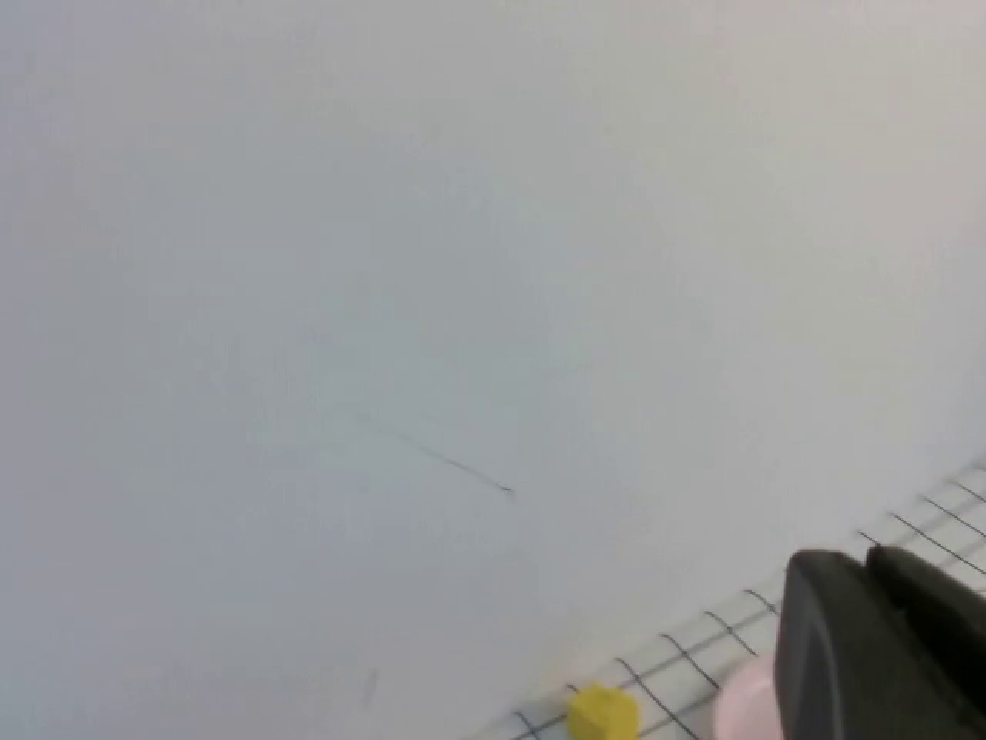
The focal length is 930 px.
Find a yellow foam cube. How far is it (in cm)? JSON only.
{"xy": [604, 713], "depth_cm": 63.4}
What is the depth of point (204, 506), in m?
0.477
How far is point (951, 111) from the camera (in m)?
0.670
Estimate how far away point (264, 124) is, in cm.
41.4
